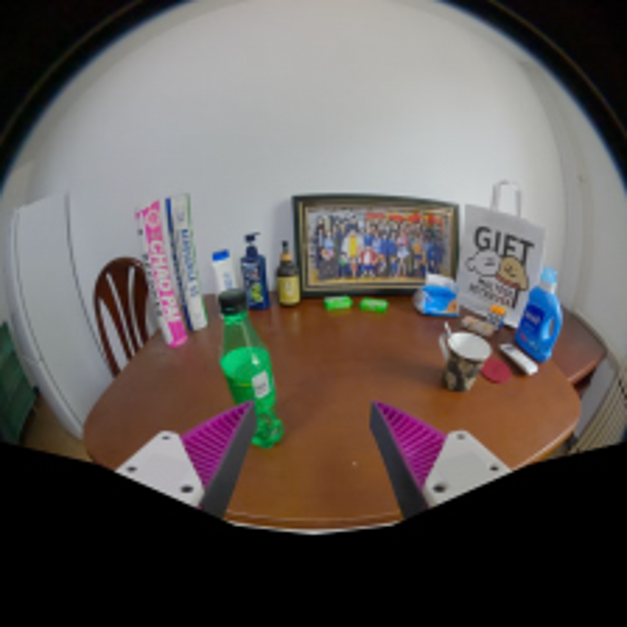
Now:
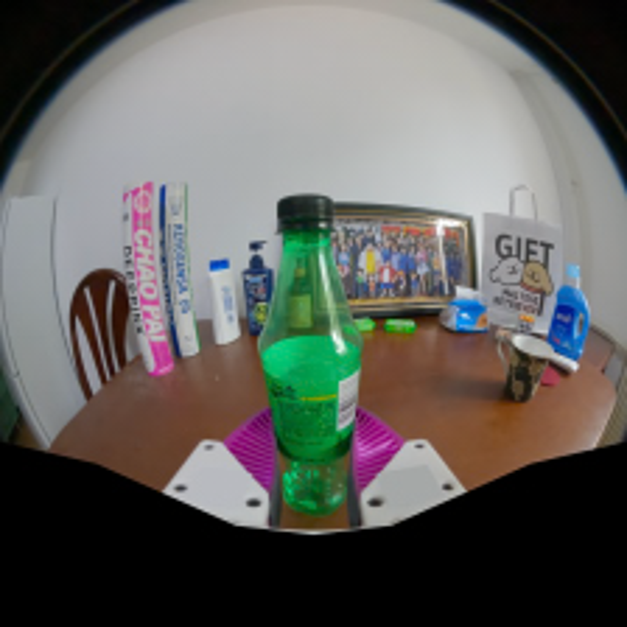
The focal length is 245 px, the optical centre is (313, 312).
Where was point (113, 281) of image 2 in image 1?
[132, 267]
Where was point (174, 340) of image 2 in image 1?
[187, 317]
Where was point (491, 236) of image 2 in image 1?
[470, 227]
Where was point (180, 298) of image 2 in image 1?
[190, 285]
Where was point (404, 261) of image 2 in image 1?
[385, 246]
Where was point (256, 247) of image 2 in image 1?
[250, 239]
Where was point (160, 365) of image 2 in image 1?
[177, 338]
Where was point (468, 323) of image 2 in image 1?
[437, 307]
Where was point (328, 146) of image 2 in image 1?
[317, 139]
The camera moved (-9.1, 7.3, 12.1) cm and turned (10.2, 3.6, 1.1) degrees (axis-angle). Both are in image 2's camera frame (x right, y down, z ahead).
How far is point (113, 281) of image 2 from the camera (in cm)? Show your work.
Match in image 1: (132, 267)
Lens distortion: too large to triangulate
Depth ≈ 59.8 cm
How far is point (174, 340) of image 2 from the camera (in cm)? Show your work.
Match in image 1: (187, 317)
Lens distortion: too large to triangulate
Depth ≈ 50.0 cm
